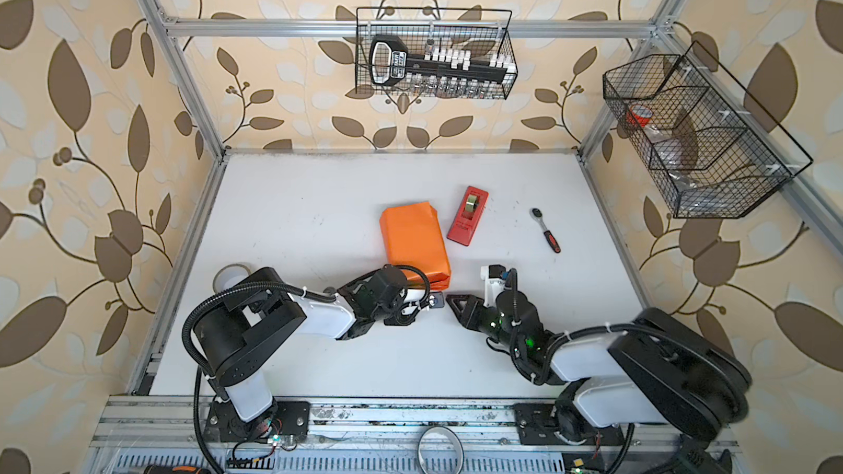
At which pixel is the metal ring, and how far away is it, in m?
(440, 450), 0.729 m
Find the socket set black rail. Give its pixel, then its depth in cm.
(441, 71), 86.0 cm
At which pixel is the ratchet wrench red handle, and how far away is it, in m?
(536, 212), 1.061 m
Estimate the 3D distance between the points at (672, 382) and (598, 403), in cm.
19.2
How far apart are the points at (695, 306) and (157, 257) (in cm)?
125.1
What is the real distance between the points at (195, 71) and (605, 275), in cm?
119.4
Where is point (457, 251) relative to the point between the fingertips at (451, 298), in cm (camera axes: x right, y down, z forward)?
3.9, -8.9, 12.5
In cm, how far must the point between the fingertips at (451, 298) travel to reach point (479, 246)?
18.4
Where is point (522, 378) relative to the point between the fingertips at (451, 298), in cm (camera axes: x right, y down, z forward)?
8.6, 8.4, -21.0
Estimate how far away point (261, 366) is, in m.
0.486
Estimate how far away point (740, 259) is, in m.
0.738
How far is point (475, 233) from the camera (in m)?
1.040
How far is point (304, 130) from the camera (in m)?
1.202
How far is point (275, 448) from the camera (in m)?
0.730
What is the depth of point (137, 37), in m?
0.872
